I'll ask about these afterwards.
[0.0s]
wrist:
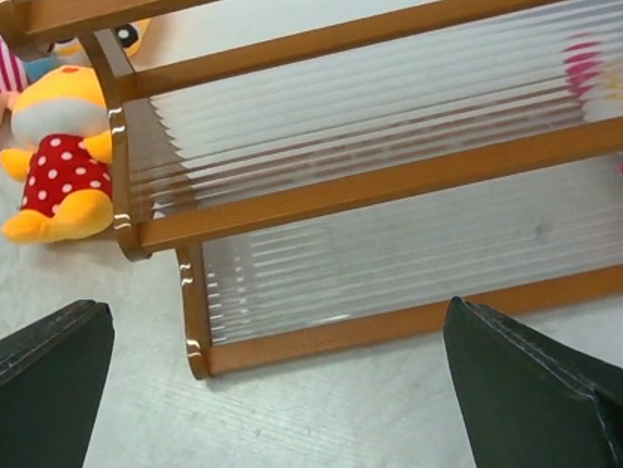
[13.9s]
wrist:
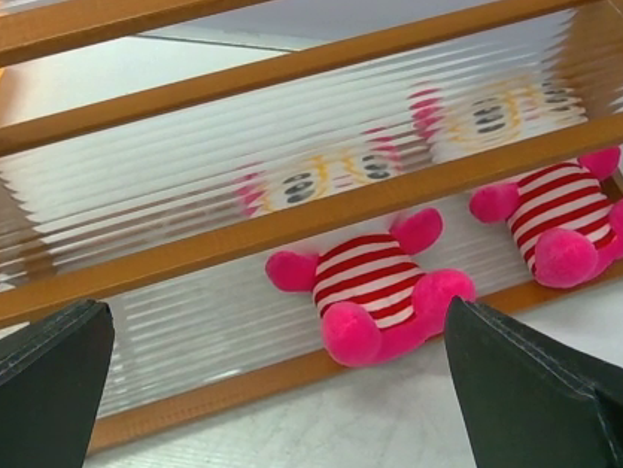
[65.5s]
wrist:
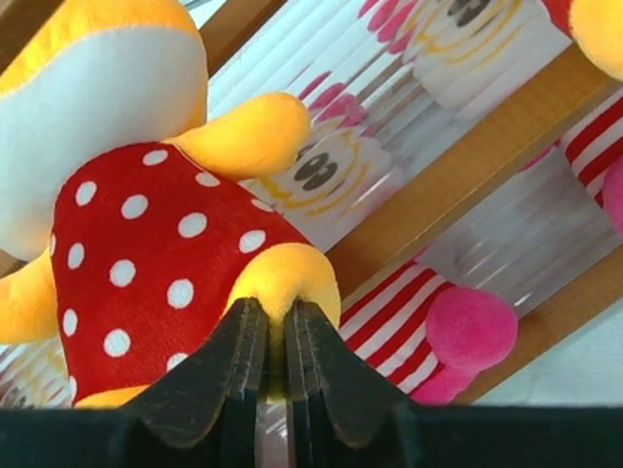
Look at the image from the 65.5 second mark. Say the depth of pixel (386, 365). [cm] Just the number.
27.5
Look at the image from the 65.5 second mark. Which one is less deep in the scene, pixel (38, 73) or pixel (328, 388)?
pixel (328, 388)
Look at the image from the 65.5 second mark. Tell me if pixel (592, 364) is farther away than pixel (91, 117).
Yes
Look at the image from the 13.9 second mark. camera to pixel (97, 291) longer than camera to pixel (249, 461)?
No
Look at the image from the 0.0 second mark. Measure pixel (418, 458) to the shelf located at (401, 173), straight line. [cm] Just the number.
20.9
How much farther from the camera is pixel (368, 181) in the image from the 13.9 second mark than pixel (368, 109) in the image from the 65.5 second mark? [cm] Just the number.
10.7
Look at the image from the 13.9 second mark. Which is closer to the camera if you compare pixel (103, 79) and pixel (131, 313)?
pixel (131, 313)
